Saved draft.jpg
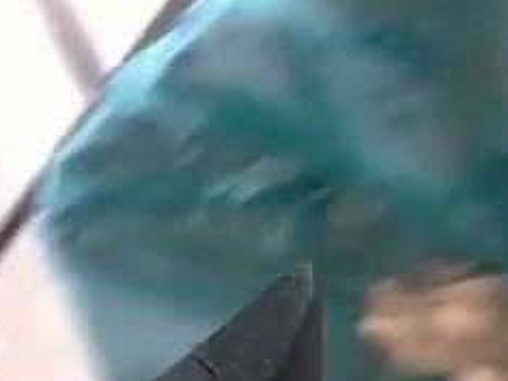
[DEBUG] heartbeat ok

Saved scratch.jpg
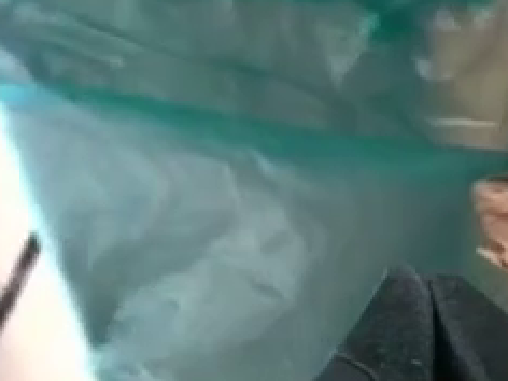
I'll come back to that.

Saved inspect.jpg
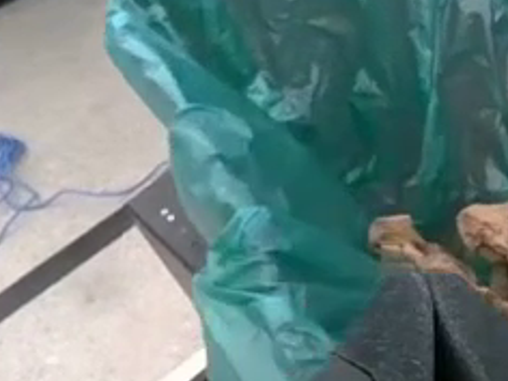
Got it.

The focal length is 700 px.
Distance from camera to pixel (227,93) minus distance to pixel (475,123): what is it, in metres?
-0.048 meters.
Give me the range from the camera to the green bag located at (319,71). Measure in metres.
0.264 meters.
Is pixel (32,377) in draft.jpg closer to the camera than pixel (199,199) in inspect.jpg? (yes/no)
No.
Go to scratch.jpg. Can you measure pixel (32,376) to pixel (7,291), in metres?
0.292 meters.
